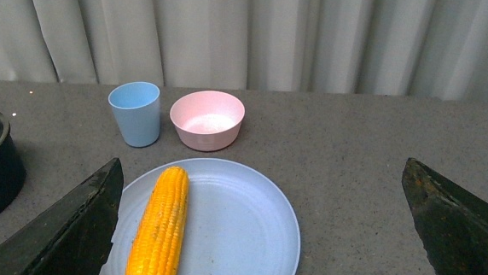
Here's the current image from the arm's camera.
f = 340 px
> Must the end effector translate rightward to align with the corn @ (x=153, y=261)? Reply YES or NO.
NO
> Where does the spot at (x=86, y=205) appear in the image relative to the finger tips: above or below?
below
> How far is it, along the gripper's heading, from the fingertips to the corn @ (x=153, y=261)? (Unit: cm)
about 11.9 cm
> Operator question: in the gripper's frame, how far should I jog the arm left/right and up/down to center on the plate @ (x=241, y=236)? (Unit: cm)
0.7 cm to the right, then 27.6 cm down
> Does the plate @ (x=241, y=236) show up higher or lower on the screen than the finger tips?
lower
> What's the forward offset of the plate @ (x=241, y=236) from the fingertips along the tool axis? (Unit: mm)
about 182 mm
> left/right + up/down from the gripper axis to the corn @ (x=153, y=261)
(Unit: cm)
7.9 cm to the left, then 23.1 cm down
